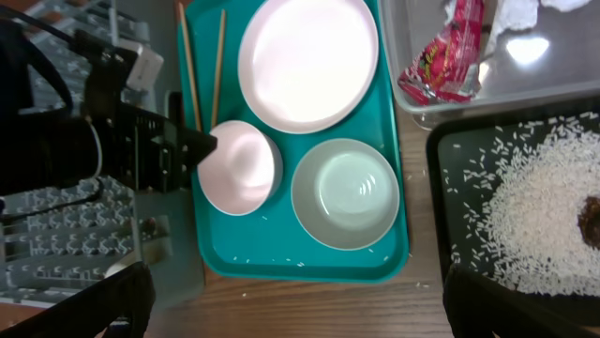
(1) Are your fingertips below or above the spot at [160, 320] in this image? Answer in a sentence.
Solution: In the image, the fingertips are above the spot at [160, 320].
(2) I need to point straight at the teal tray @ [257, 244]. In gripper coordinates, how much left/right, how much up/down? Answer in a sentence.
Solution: The gripper should go 5.8 cm left and 20.5 cm down.
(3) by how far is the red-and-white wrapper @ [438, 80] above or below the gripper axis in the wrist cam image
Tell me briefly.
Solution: Roughly 3.4 cm up.
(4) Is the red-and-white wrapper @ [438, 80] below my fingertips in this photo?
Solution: No.
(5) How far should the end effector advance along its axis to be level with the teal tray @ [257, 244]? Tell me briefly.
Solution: 27.3 cm forward.
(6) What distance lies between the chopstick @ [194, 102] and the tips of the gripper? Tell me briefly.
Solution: 41.7 cm away.
